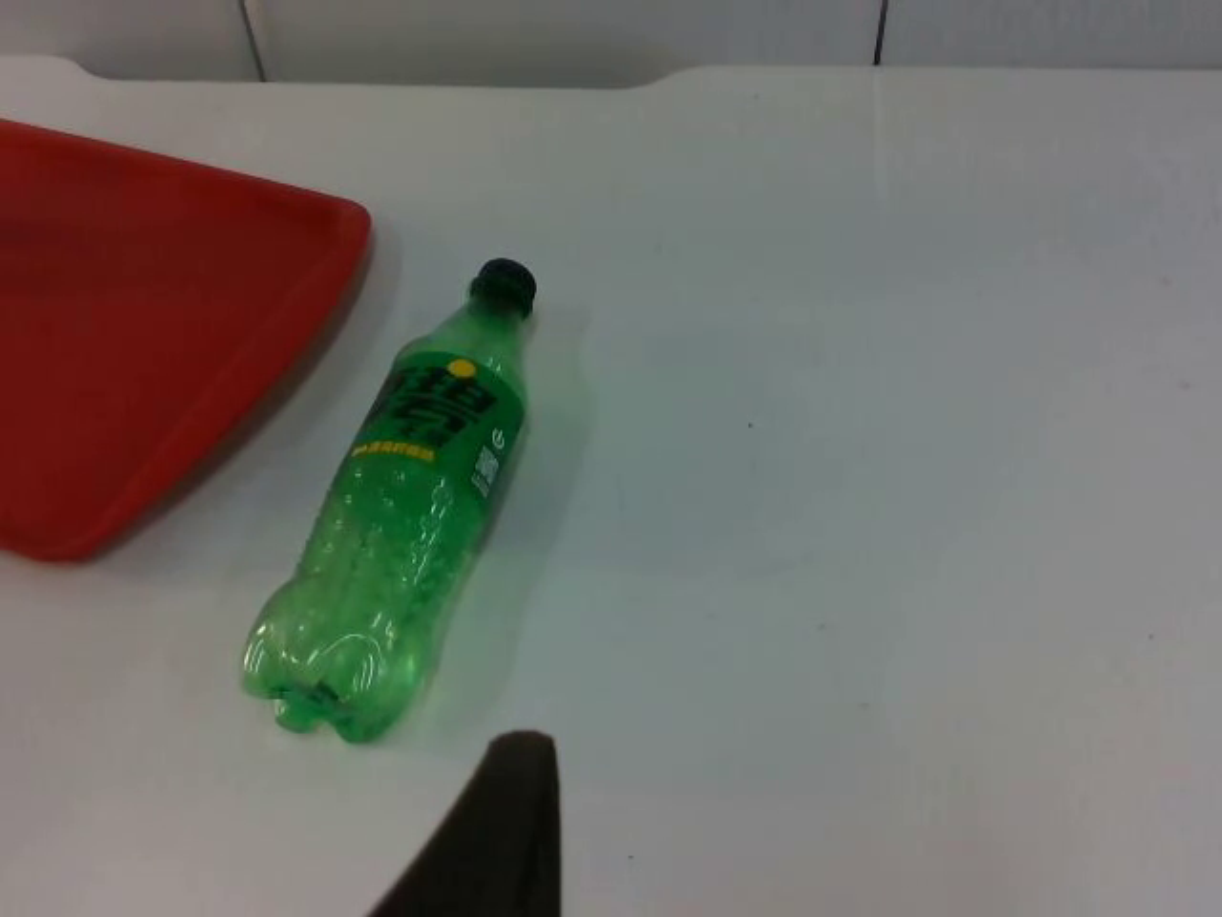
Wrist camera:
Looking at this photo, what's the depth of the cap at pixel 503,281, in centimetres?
54.4cm
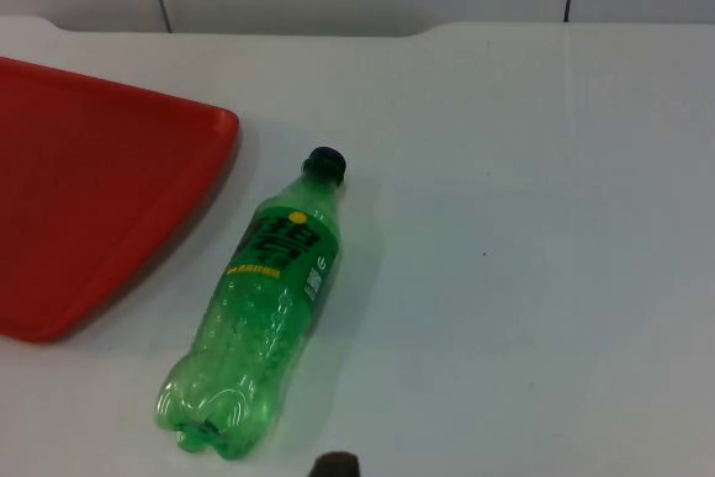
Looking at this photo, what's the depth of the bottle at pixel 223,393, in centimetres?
40.6cm
